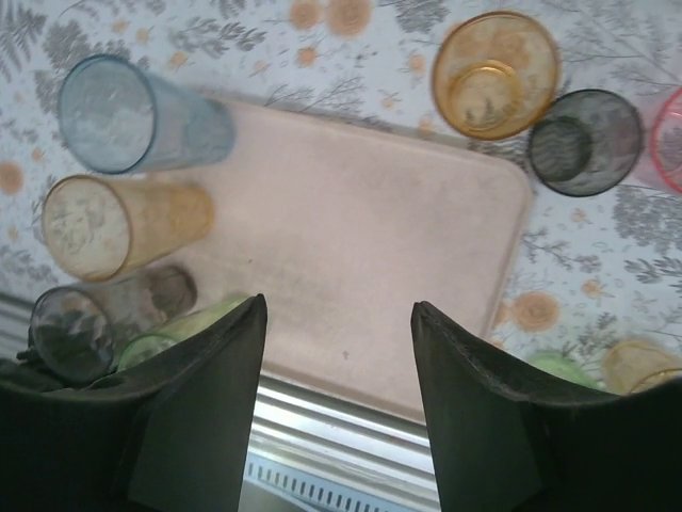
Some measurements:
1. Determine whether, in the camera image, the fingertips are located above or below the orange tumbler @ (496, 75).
In the camera image, the fingertips are below the orange tumbler @ (496, 75).
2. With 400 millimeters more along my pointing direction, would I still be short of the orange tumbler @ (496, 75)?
No
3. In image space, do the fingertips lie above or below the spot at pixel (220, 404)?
The fingertips appear above the spot at pixel (220, 404) in the picture.
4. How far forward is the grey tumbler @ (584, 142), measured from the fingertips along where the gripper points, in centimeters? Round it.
Close to 22 centimeters.
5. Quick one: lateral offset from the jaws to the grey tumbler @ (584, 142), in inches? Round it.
8 inches right, roughly.
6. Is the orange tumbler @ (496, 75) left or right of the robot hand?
Right, I think.
